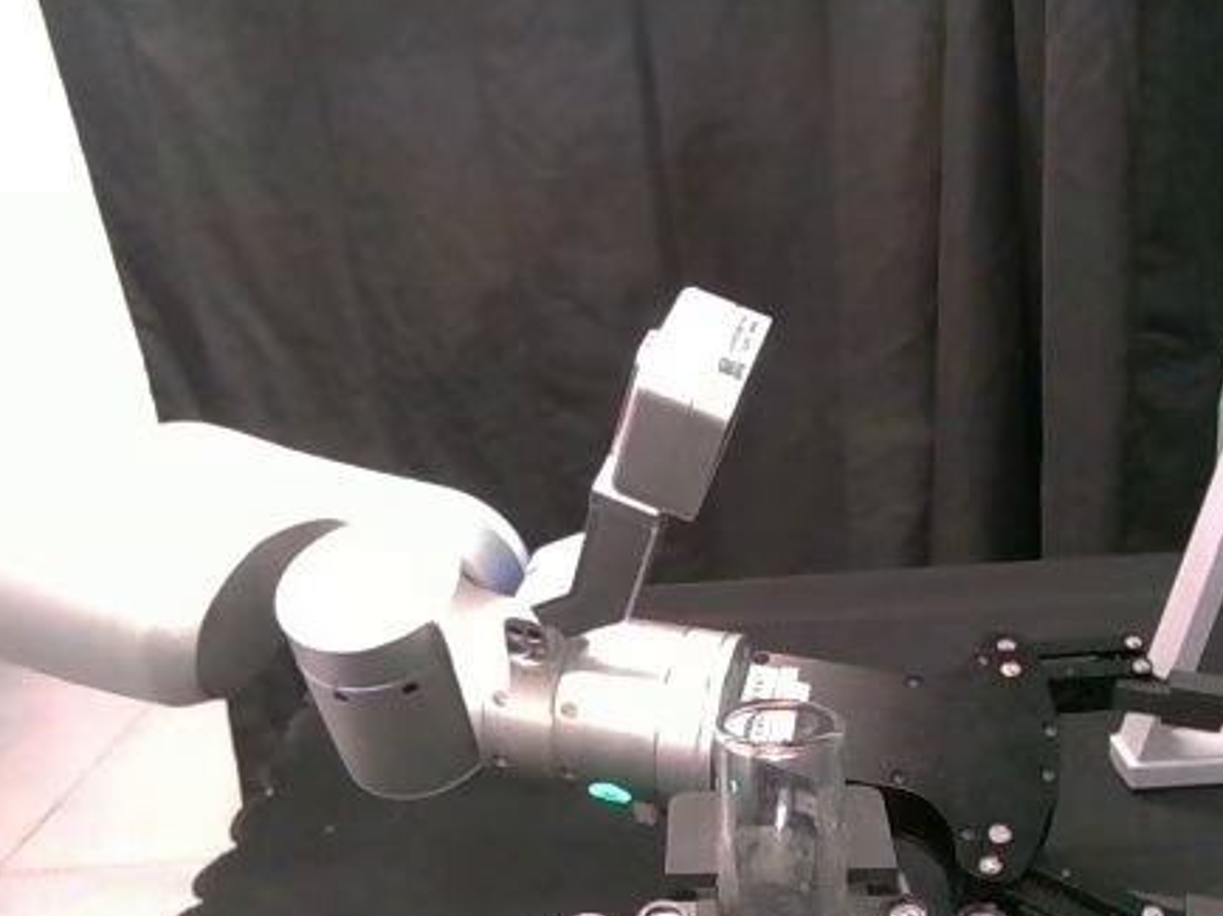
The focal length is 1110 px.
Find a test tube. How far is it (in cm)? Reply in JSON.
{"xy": [784, 869], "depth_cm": 14.4}
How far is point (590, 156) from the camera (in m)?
1.14
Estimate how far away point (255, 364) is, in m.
1.29
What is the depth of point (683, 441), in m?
0.26
